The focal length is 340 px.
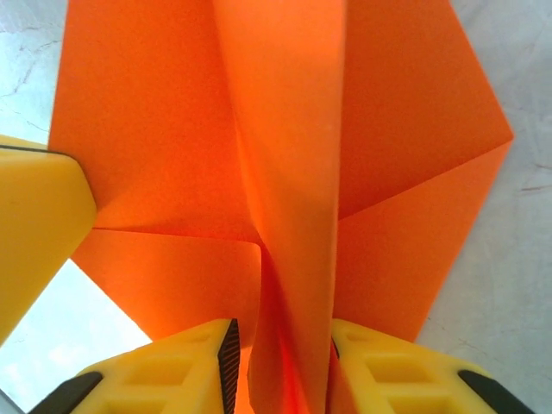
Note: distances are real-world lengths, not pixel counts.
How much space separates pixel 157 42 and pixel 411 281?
0.077m

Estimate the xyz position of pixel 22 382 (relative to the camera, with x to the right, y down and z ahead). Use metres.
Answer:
(-0.164, 0.115, 0.221)

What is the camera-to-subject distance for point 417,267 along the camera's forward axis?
3.05 inches

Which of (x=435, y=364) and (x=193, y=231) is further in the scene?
(x=193, y=231)

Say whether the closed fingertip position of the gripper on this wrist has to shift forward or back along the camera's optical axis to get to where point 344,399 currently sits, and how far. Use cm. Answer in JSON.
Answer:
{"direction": "back", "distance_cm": 3.1}

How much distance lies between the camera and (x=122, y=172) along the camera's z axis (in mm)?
76

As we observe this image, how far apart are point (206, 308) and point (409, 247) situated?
0.053 meters

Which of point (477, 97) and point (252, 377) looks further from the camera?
point (252, 377)

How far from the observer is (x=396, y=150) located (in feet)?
0.235

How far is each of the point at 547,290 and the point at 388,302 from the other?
0.104 ft

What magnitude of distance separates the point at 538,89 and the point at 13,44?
177 mm

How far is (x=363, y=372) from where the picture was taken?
0.203 feet

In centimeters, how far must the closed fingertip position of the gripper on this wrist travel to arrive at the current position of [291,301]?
2.2

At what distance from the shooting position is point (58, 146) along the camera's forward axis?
0.072 metres

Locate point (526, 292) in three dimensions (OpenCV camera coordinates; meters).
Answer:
(0.053, 0.018, 0.070)

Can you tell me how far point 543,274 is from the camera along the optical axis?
0.224 ft

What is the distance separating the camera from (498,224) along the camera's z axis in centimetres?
7.0

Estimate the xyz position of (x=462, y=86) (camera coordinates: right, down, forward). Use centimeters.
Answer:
(3.7, -2.4, 6.5)

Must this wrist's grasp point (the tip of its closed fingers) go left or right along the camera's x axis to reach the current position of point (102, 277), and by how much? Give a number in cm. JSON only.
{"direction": "left", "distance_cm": 4.4}

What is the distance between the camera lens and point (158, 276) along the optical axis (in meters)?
0.086

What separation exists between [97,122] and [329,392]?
0.077 metres

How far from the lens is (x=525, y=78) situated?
0.204 feet

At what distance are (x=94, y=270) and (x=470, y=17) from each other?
99 mm

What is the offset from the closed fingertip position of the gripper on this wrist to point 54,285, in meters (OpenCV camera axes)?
(-0.110, 0.004, 0.076)
